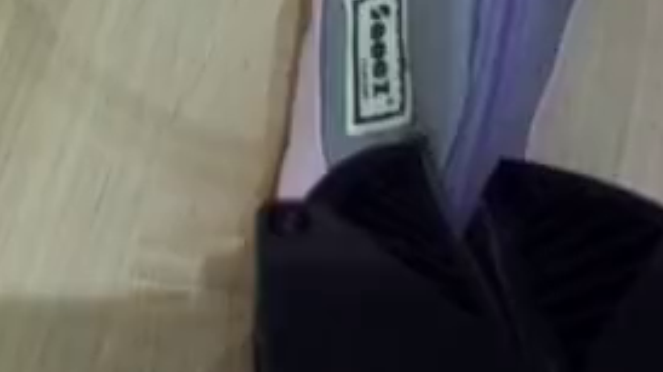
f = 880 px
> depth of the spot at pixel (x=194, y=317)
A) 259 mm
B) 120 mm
A
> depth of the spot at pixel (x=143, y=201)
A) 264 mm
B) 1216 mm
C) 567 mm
A
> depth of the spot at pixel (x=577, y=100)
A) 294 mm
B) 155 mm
A
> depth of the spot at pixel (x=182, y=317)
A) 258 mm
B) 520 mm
A
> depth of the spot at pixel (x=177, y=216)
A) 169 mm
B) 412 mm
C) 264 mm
C
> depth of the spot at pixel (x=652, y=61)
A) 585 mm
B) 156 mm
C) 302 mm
C
